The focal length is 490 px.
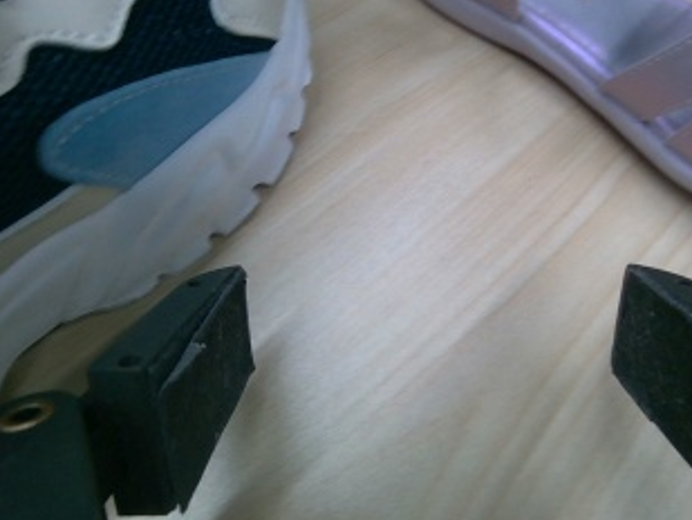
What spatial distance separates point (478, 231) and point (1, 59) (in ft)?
0.34

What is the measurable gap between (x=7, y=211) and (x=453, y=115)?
116 mm

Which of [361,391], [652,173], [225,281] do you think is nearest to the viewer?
[225,281]

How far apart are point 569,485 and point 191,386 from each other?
0.267 feet

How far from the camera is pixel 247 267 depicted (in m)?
0.13

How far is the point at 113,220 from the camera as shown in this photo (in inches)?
4.00

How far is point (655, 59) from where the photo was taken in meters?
0.12

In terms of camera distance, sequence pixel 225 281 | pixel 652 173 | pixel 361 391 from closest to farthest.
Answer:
pixel 225 281
pixel 361 391
pixel 652 173

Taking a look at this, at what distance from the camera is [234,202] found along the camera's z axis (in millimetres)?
127

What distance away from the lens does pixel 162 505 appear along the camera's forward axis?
0.07 m

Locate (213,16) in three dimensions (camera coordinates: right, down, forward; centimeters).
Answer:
(-2.8, -5.3, 10.8)

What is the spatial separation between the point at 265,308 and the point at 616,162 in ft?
0.36

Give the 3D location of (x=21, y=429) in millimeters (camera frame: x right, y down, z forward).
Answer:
(-38, 20, 60)

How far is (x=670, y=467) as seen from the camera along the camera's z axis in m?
0.10

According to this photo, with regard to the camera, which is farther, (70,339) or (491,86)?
(491,86)

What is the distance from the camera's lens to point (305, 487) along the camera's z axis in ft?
0.33

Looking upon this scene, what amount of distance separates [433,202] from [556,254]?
3.6 centimetres

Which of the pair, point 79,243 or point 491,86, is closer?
point 79,243

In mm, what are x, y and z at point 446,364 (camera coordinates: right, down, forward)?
(24, 25, 113)

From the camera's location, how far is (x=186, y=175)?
11.2cm

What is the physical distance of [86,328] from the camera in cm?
11.9

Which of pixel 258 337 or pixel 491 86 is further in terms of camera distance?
pixel 491 86

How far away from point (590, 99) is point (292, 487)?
13.8 cm
